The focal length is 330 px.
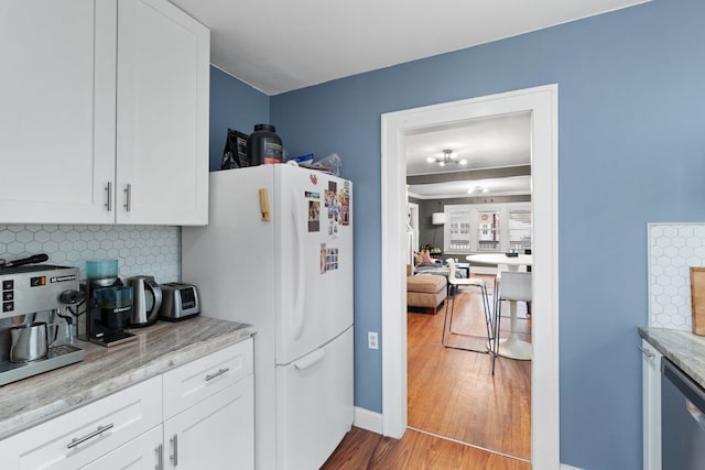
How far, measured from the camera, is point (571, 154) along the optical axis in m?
1.71

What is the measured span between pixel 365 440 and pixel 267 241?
57.8 inches

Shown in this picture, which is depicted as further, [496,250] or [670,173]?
[496,250]

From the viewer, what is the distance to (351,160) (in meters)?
2.29

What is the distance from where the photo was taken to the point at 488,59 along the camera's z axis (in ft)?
6.22

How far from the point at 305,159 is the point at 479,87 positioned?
1082 mm

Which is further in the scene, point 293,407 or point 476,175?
point 476,175

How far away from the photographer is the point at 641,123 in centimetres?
159

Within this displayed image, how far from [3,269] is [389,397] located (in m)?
1.98

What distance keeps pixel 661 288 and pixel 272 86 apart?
2.59m

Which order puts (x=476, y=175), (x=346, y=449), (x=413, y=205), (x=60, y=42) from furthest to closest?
(x=413, y=205) > (x=476, y=175) > (x=346, y=449) > (x=60, y=42)

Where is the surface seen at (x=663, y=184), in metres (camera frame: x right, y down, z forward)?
(1.45, -0.24, 1.56)

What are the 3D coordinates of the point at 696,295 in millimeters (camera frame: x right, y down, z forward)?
(1518, 267, 1477)

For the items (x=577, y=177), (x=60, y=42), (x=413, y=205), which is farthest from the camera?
(x=413, y=205)

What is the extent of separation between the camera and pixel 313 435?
177 cm

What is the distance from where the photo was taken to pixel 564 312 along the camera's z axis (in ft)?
5.68

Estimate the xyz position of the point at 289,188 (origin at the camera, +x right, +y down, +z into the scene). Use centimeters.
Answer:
(-30, -22, 161)

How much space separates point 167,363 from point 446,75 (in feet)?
6.70

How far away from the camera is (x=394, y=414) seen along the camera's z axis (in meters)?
2.14

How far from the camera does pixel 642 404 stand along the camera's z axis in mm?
1587

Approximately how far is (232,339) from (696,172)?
2220mm

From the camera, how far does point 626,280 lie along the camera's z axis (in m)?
1.62

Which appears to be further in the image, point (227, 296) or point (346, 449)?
point (346, 449)
